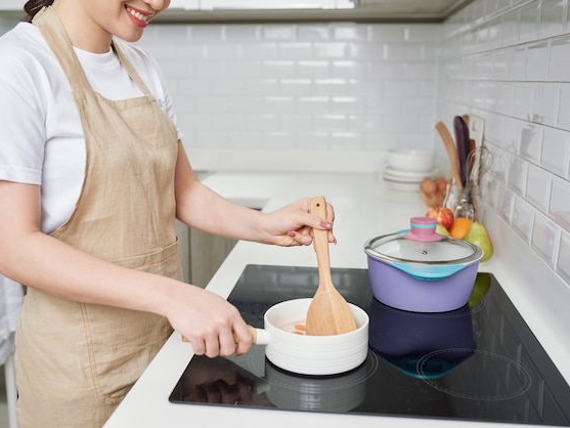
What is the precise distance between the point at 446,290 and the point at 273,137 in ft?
5.71

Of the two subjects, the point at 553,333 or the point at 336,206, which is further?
the point at 336,206

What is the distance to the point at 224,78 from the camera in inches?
110

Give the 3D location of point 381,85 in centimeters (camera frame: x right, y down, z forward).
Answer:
(40, -54, 273)

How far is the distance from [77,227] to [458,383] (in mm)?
640

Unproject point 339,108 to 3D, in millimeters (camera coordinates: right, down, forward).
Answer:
(230, -449, 2770)

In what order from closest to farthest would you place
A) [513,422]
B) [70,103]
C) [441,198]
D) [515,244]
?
[513,422]
[70,103]
[515,244]
[441,198]

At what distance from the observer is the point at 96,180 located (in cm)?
106

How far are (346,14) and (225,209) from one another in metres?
1.50

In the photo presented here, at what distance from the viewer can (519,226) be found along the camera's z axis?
4.51 ft

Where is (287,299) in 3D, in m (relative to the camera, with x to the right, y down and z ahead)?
(0.00, 0.17, 1.27)

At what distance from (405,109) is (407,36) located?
0.29m

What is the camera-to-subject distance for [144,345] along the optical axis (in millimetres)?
1180

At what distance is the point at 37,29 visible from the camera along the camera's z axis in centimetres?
107

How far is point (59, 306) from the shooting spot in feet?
3.61

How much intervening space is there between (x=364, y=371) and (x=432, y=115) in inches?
77.6

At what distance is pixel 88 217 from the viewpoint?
107 centimetres

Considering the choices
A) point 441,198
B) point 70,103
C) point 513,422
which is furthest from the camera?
point 441,198

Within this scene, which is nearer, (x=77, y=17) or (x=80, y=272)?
(x=80, y=272)

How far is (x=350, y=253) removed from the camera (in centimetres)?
162

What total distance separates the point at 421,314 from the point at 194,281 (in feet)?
4.52

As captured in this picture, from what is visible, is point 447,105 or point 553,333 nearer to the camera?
point 553,333

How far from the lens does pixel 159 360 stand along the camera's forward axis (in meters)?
0.97
